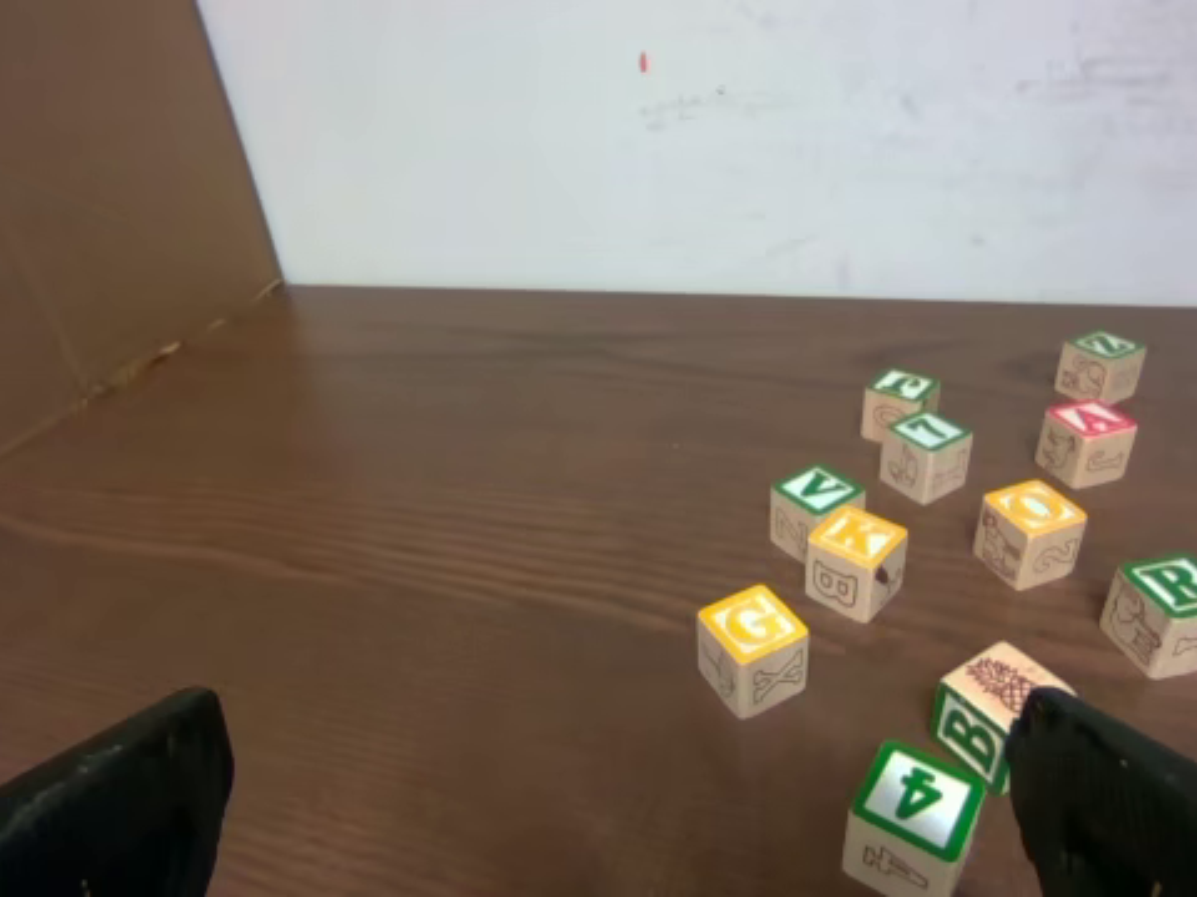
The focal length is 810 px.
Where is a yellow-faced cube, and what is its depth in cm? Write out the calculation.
Location: (1031, 524)
Edges: (984, 503), (1073, 566)
Apparent size = √((1073 - 984)² + (566 - 503)²) = 109 px
Physical size ≈ 4.4 cm
Distance from the camera = focal length × physical size / apparent size = 810 × 4.4 / 109 = 32.7 cm
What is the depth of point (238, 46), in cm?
63.2
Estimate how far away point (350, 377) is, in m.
0.560
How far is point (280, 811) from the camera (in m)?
0.276
